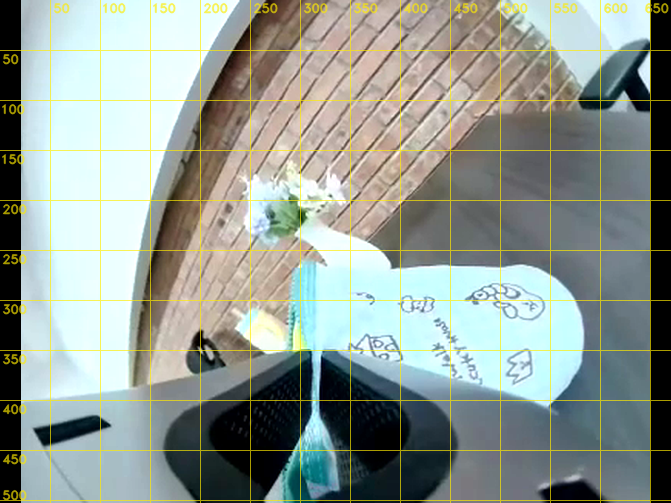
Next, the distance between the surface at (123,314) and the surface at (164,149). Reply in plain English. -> A straight line from the surface at (123,314) to the surface at (164,149) would be 106.2 cm long.
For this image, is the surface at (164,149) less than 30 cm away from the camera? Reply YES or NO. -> NO
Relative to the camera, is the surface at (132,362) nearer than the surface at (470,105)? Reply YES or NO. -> NO
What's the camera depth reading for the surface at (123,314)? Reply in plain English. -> The distance between the lens and the surface at (123,314) is 100.3 cm.
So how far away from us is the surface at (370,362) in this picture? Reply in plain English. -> The distance between the lens and the surface at (370,362) is 9.6 cm.
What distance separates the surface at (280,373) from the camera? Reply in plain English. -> Seen from the camera, the surface at (280,373) lies at a depth of 8.8 cm.
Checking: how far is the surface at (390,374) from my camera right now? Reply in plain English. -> The camera's distance to the surface at (390,374) comes out to 8.4 cm.
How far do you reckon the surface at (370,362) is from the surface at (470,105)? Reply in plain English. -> Measured in 3D, the distance from the surface at (370,362) to the surface at (470,105) is 69.7 cm.
